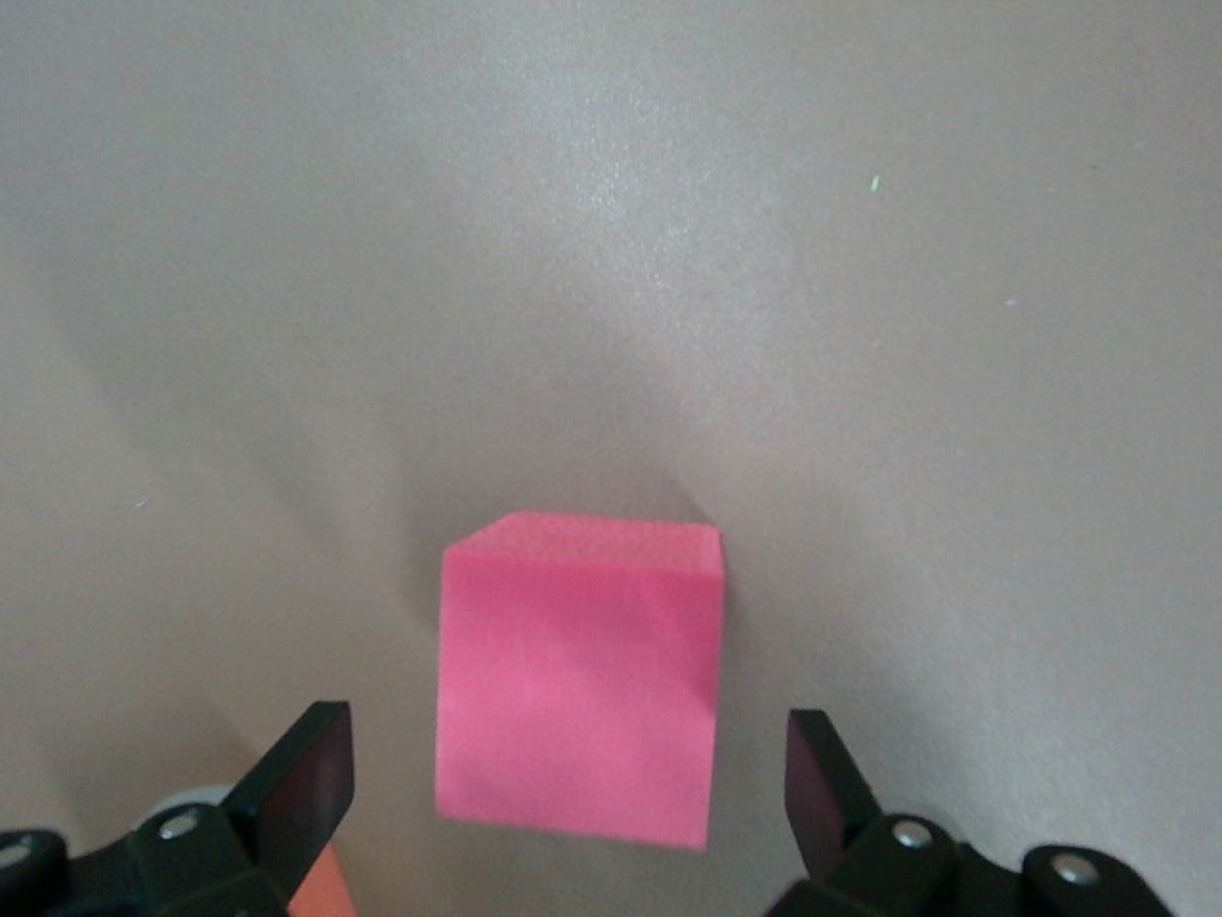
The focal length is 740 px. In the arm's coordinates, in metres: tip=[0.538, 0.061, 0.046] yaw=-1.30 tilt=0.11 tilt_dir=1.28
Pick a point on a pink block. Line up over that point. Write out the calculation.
Pink block: at (579, 619)
Spot straight below the gripper: (570, 746)
Error right in the picture ≈ 0.004 m
Error up in the picture ≈ 0.030 m
Picture right, in the arm's axes = (cos(yaw), sin(yaw)) = (cos(-1.30), sin(-1.30)) = (0.267, -0.964)
Picture up, in the arm's axes = (-sin(yaw), cos(yaw)) = (0.964, 0.267)
Move = error right × picture right + error up × picture up = 0.004 × (0.267, -0.964) + 0.030 × (0.964, 0.267) = (0.030, 0.004) m
Target = tip + move = (0.538, 0.061) + (0.030, 0.004) = (0.568, 0.065) m
Distance to move = √(0.030² + 0.004²) = 0.030 m
Lined up before the move (within 0.02 m)? 0.030 ≥ 0.02, so no
